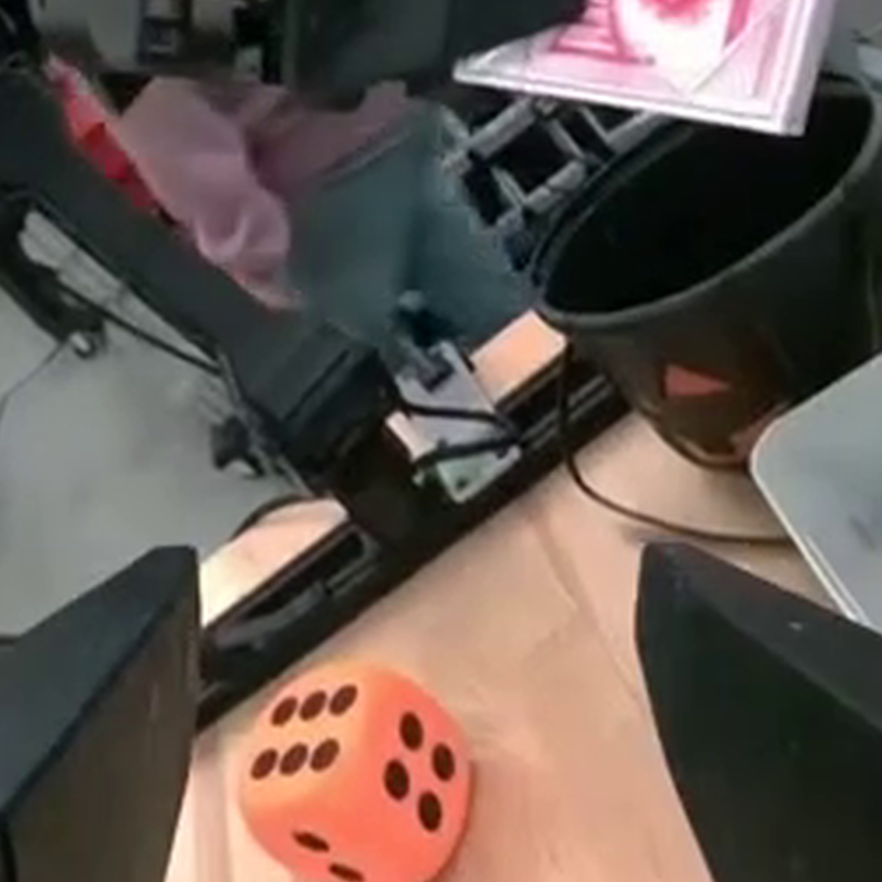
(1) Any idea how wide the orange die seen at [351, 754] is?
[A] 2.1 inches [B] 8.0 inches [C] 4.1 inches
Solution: [C]
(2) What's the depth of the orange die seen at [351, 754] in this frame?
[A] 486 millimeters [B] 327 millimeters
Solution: [A]
